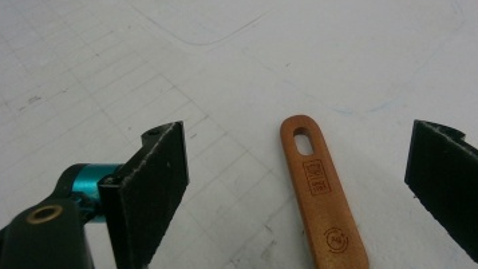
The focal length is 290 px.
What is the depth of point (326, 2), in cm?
26.5
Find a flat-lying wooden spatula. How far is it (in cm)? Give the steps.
Pixel: (334, 238)
Edges: (300, 210), (344, 198)
Span in the image = sqrt((344 - 300)^2 + (210 - 198)^2) = 46 px
Actual span ≈ 2.3 cm
Distance from the camera = focal length * actual span / span in the image = 290 * 2.3 / 46 = 14.5 cm
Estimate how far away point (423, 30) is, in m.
0.236
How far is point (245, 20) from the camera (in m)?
0.253
